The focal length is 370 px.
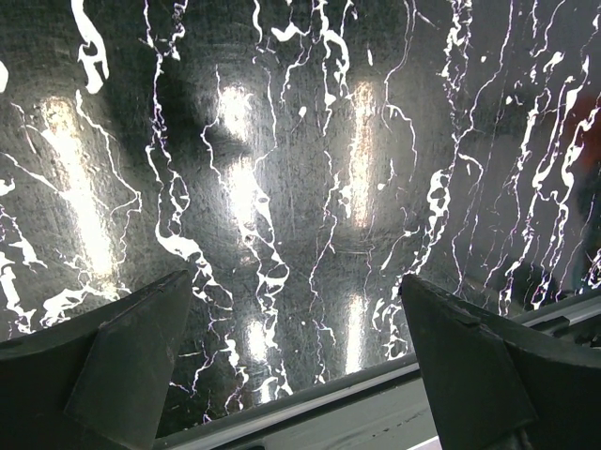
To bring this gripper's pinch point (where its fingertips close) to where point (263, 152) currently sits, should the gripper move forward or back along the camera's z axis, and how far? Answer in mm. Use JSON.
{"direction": "forward", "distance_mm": 95}

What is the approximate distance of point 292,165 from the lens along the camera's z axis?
256 millimetres

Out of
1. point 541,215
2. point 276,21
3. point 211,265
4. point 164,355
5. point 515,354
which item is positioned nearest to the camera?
point 515,354

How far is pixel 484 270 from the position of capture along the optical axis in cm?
38.6

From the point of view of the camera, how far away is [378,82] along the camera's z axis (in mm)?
256

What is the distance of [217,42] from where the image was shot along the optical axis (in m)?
0.21

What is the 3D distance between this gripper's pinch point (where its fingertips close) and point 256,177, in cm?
11.8

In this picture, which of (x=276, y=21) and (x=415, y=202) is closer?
(x=276, y=21)

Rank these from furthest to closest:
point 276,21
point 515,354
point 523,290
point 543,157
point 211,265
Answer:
point 523,290 → point 543,157 → point 211,265 → point 276,21 → point 515,354

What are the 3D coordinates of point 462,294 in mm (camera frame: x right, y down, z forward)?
(171, 71, 389)

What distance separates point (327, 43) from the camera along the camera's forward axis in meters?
0.23

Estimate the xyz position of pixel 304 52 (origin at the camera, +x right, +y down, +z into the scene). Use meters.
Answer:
(0.002, -0.111, 0.229)

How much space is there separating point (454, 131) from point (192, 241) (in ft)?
0.73

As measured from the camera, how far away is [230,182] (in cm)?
24.4

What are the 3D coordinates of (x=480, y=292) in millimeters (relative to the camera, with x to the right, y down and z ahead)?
(195, 70, 398)

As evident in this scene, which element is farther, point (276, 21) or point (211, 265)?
point (211, 265)

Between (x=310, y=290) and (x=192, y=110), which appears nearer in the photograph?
(x=192, y=110)

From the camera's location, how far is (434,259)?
349 millimetres

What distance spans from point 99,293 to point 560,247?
476 mm

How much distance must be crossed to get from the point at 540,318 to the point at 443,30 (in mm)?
396

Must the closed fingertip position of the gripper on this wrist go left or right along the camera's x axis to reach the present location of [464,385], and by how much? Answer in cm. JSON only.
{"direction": "right", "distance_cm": 4.1}

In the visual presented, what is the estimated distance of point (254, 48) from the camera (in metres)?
0.22

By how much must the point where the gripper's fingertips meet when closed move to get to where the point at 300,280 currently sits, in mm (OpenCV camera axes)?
(0, 23, 149)

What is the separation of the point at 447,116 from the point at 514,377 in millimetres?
260

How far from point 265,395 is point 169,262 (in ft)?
0.54

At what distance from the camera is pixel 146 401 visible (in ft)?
0.35

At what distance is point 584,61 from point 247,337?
382 millimetres
